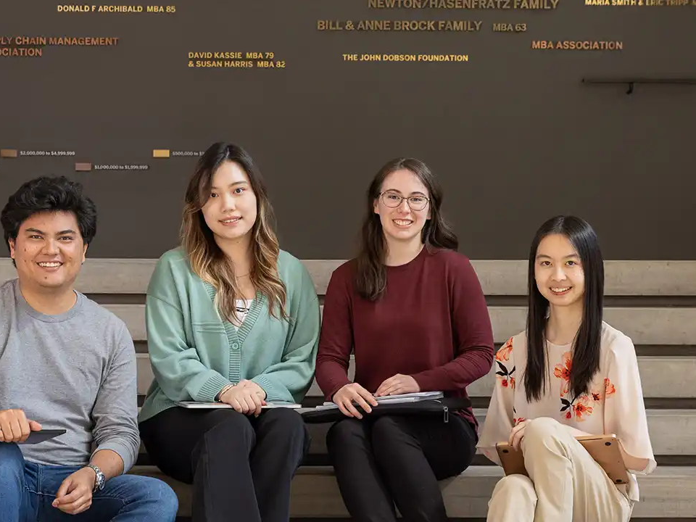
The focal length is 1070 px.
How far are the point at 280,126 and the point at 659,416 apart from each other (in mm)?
3260

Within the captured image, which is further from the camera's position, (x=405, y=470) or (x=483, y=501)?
(x=483, y=501)

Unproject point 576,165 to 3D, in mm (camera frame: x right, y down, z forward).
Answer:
(1242, -521, 5909)

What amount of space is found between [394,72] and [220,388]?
143 inches

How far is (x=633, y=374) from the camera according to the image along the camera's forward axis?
2.39 meters

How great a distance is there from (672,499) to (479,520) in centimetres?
52

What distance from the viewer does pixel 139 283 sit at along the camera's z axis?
146 inches

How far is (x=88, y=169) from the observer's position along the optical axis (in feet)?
18.9

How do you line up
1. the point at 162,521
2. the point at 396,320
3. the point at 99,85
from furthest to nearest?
the point at 99,85 → the point at 396,320 → the point at 162,521

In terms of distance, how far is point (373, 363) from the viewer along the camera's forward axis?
108 inches

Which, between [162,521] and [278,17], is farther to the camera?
[278,17]

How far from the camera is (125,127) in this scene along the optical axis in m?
5.78

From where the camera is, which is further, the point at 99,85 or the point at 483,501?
the point at 99,85

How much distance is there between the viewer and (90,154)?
5776 millimetres

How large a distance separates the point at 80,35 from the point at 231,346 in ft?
11.8

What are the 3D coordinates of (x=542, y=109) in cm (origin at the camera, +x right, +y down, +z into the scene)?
(106, -83, 588)

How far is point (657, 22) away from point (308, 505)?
3.99 meters

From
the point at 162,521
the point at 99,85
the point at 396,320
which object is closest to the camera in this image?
the point at 162,521

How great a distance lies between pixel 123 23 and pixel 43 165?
885 millimetres

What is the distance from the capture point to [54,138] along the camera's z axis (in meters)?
5.77

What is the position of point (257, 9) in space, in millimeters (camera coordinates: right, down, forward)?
(-493, -1366, 5804)

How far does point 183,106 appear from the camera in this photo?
5798 millimetres

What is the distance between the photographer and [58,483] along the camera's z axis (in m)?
2.25
